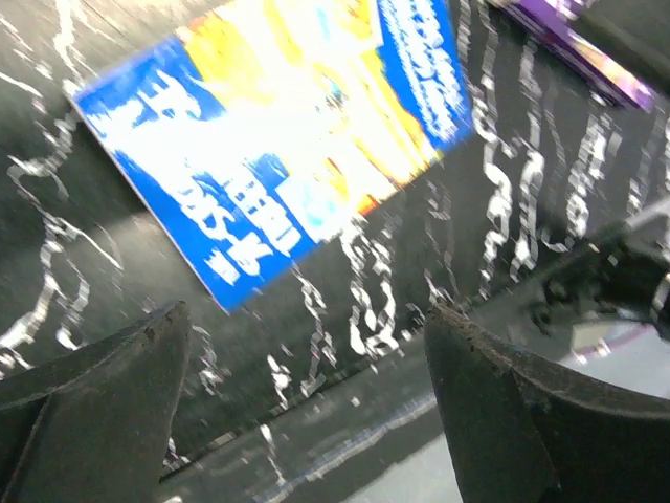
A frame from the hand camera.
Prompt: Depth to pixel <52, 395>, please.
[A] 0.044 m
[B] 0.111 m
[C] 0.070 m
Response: [C] 0.070 m

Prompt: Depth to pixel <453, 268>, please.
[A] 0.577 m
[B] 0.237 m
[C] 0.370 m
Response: [C] 0.370 m

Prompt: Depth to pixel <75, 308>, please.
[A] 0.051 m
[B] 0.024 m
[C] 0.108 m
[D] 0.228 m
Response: [D] 0.228 m

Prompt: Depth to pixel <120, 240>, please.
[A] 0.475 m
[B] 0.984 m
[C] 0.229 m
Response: [C] 0.229 m

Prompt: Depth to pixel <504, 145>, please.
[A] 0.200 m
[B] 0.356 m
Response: [B] 0.356 m

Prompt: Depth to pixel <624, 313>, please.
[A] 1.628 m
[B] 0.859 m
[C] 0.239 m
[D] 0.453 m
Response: [D] 0.453 m

